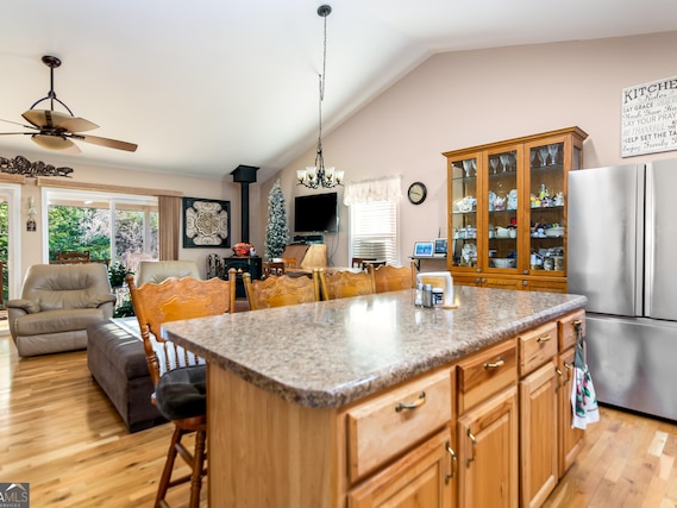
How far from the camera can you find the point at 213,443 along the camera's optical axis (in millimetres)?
1153

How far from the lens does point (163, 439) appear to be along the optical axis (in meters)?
2.41

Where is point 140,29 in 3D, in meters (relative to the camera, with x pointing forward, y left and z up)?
(3.41, 1.79, 2.03)

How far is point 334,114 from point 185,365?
458 centimetres

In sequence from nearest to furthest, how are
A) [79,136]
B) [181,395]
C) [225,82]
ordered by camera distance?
[181,395], [79,136], [225,82]

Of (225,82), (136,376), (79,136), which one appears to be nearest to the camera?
(136,376)

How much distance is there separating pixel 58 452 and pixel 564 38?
5.03m

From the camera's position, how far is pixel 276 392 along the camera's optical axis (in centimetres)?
81

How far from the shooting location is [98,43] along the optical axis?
3467 mm

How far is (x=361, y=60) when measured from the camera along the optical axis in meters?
4.47

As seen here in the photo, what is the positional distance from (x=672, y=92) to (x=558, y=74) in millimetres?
926

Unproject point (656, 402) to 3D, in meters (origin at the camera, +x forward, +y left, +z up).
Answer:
(2.66, -2.20, -1.03)

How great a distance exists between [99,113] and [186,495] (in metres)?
4.37

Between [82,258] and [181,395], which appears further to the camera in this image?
[82,258]

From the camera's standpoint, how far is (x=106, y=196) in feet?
19.7

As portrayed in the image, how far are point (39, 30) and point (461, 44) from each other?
398 cm

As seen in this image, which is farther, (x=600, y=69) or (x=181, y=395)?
(x=600, y=69)

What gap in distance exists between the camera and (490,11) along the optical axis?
10.4ft

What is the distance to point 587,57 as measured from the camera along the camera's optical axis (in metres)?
3.48

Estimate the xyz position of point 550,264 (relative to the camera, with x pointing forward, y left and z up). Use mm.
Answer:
(3303, -1827, -93)

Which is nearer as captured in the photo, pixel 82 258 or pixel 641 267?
pixel 641 267

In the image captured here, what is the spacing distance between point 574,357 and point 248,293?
166cm

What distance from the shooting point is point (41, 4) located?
2959 mm
